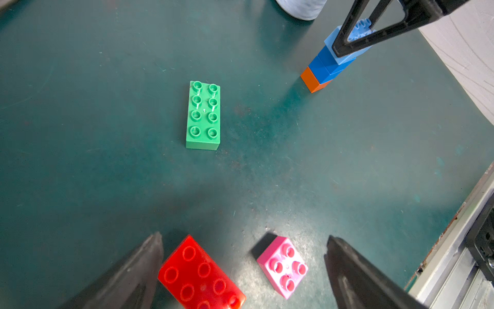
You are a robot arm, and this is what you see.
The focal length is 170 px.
**Seen in the photo, is the long green brick at 203,116 positioned left or right of the small pink brick at 283,265?**
Left

**Across the image, toward the small pink brick at 283,265, which way does the long red brick at 200,278 need to go? Left or right?**
Right

**can you tell me if the long green brick at 203,116 is down or up from the long red brick at 200,278 in the picture?**
Up

**To bring the small pink brick at 283,265 over to the long green brick at 203,116, does the robot need to move it down or up in the image?**
Up

